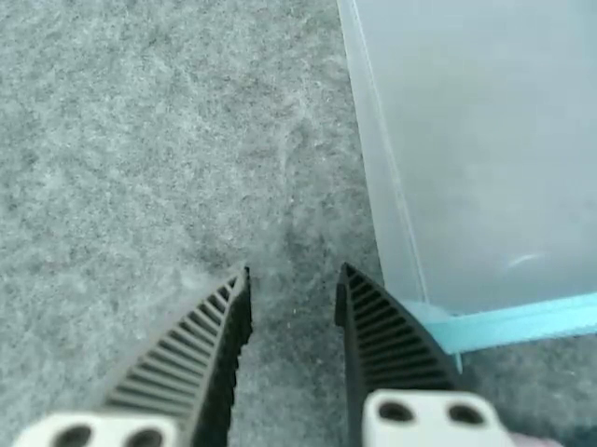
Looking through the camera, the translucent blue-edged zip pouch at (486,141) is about 15.6 cm away.
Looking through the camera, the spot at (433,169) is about 15.6 cm away.
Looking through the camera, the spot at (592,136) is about 15.2 cm away.
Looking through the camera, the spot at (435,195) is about 15.5 cm away.
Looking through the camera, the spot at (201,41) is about 17.3 cm away.
